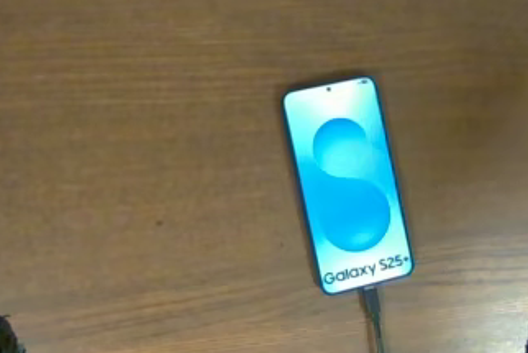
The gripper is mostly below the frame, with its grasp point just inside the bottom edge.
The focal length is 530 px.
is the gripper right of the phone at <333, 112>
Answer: no
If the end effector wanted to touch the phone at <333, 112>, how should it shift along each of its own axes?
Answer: 3.9 cm to the right, 7.3 cm down and 31.0 cm forward
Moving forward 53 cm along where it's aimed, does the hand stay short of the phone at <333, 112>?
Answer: no
